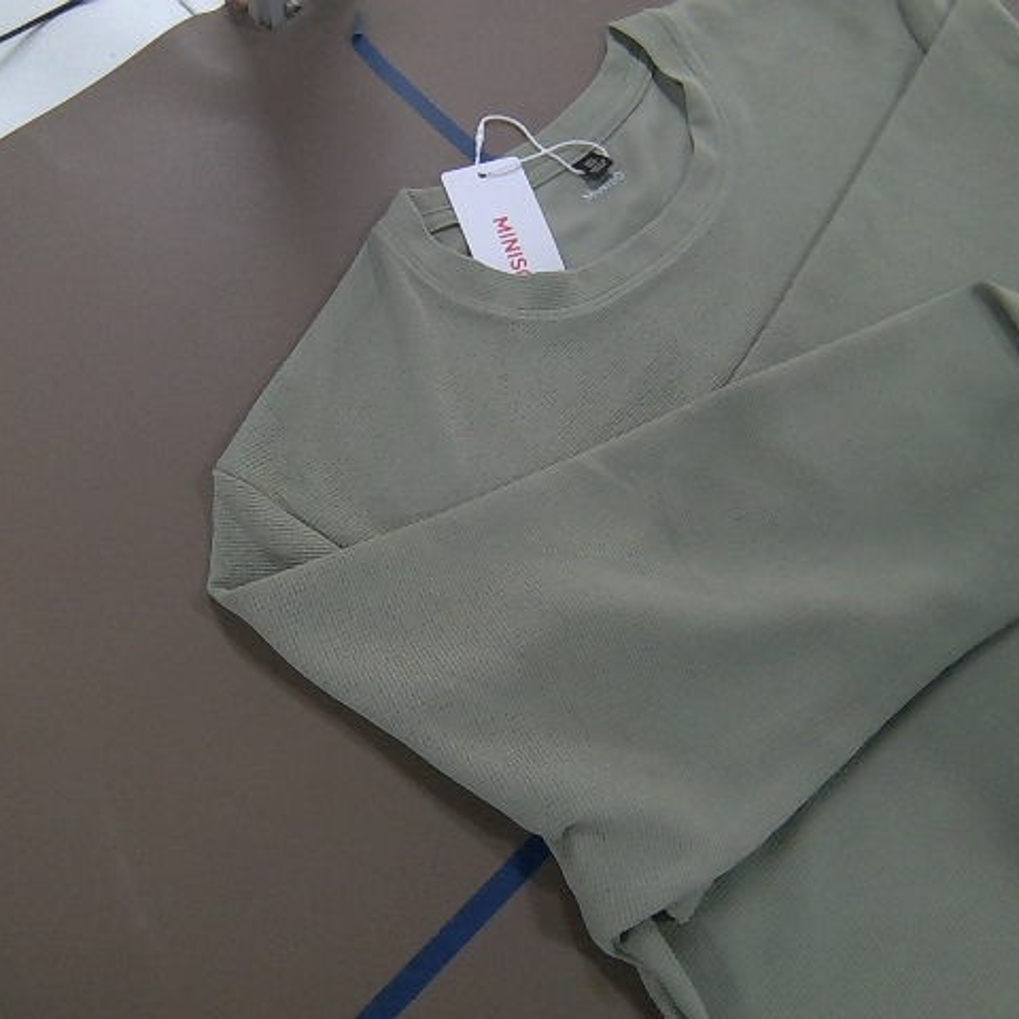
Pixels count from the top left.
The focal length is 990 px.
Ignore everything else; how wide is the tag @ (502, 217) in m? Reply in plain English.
About 0.040 meters.
